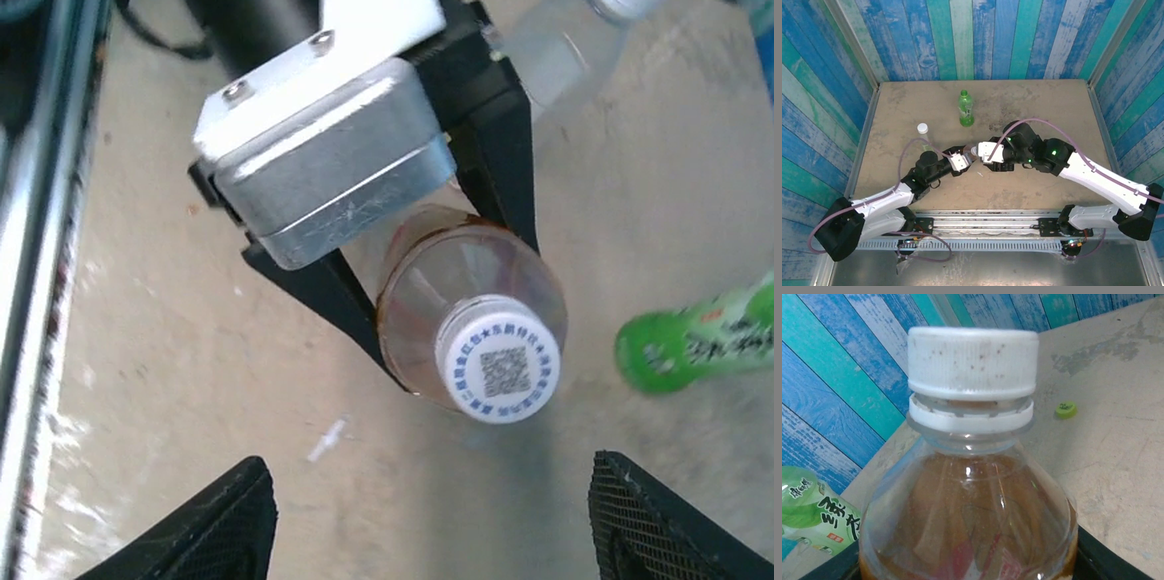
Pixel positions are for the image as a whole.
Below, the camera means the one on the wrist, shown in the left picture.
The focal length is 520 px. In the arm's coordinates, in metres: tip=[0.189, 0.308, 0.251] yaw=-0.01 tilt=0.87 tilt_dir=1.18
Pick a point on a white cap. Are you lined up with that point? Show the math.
White cap: at (500, 373)
Going straight down, the gripper lands at: (269, 472)
Error right in the picture ≈ 0.026 m
Error up in the picture ≈ 0.024 m
Picture right, in the arm's axes = (cos(yaw), sin(yaw)) = (cos(-0.01), sin(-0.01)) = (1.000, -0.010)
Picture up, in the arm's axes = (-sin(yaw), cos(yaw)) = (0.010, 1.000)
Move = error right × picture right + error up × picture up = 0.026 × (1.000, -0.010) + 0.024 × (0.010, 1.000) = (0.026, 0.024) m
Goal = tip + move = (0.189, 0.308) + (0.026, 0.024) = (0.215, 0.332) m
Distance to move = √(0.026² + 0.024²) = 0.035 m
Lined up (within 0.02 m)? 0.035 ≥ 0.02, so no
